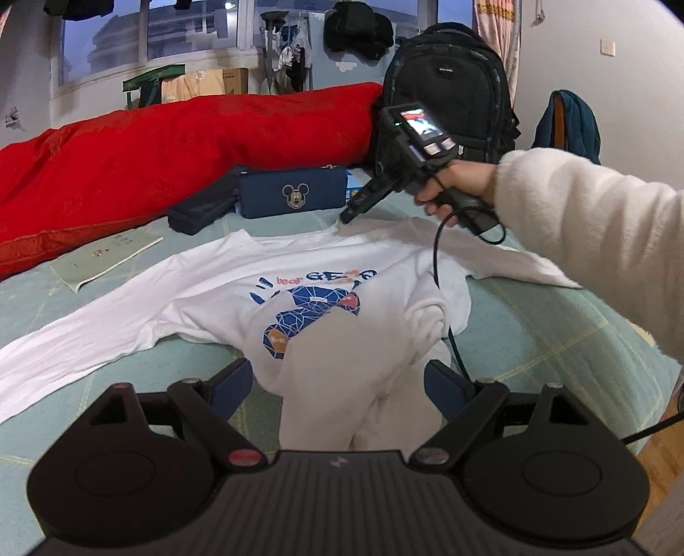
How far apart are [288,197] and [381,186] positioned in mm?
227

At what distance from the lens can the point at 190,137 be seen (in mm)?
583

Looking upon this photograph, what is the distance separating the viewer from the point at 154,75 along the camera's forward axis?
1.24m

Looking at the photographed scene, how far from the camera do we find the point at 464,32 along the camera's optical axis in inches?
21.85

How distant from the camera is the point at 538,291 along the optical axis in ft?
1.23

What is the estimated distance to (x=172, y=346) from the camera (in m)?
0.28

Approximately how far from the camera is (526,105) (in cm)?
145.1

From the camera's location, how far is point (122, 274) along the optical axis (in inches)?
15.40

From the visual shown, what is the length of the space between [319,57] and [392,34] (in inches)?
18.57

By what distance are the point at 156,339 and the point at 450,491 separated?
306 millimetres

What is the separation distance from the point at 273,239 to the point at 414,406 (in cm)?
32.8

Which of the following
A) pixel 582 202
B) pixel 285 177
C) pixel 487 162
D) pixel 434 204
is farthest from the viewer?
pixel 487 162

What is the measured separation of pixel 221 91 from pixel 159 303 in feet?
5.31

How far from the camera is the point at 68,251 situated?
0.44m

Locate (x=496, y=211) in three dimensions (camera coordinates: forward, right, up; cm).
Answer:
(31.6, 17.3, 8.6)

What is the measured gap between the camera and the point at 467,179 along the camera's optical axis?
1.084 feet

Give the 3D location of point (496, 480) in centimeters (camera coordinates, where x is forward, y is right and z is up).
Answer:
(4.9, 3.1, -3.8)

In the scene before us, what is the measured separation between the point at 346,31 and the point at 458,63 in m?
1.17

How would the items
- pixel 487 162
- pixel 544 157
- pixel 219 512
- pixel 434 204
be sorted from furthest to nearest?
1. pixel 487 162
2. pixel 434 204
3. pixel 544 157
4. pixel 219 512

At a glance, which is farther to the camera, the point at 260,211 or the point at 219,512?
the point at 260,211

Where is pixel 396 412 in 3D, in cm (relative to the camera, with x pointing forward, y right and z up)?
(22.1, 4.2, -9.1)

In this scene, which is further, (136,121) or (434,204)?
(136,121)

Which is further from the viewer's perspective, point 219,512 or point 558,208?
point 558,208
